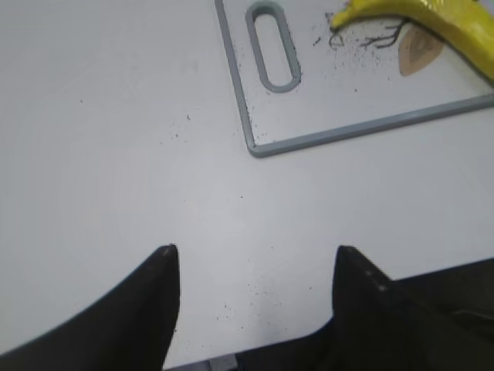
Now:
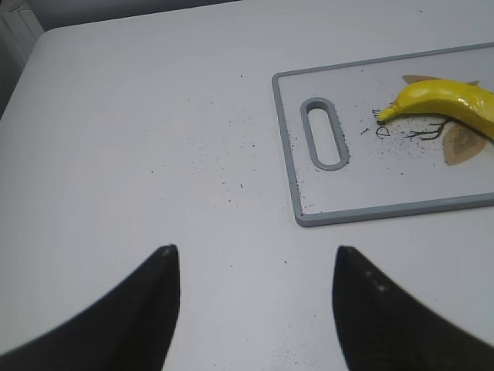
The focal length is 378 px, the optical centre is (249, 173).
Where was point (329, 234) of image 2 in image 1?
[284, 163]
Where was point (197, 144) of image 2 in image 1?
[132, 70]
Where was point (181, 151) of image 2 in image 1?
[114, 80]
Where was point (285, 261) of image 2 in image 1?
[240, 196]
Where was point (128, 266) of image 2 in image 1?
[77, 217]
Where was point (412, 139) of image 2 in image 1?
[367, 48]
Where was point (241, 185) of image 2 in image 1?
[188, 117]
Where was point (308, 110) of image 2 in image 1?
[254, 18]
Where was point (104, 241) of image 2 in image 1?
[45, 193]
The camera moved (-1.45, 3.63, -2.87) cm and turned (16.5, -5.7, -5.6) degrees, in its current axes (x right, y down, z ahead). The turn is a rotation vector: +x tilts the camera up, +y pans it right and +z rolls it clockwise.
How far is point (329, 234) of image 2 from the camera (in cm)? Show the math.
In image 1: (284, 163)
Lens distortion: small
Corrected for the turn = (284, 163) rotated by (-16.5, 5.7, 5.6) degrees = (320, 280)
Disparity in y = 280 − 234 = 46 px
Pixels from centre = 280 − 173 = 107 px
Depth = (focal length × move down − pixels from centre × move ahead) ÷ disparity = (378 × 3.63 − 107 × (-2.87)) ÷ 46 = (1372.14 − (-307.09)) ÷ 46 = 1679.23 ÷ 46 = 36.5 cm
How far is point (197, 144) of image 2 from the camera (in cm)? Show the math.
In image 1: (132, 70)
Lens distortion: small
Corrected for the turn = (132, 70) rotated by (-16.5, 5.7, 5.6) degrees = (181, 174)
Disparity in y = 174 − 144 = 30 px
Pixels from centre = 174 − 173 = 1 px
Depth = (focal length × move down − pixels from centre × move ahead) ÷ disparity = (378 × 3.63 − 1 × (-2.87)) ÷ 30 = (1372.14 − (-2.87)) ÷ 30 = 1375.01 ÷ 30 = 45.8 cm
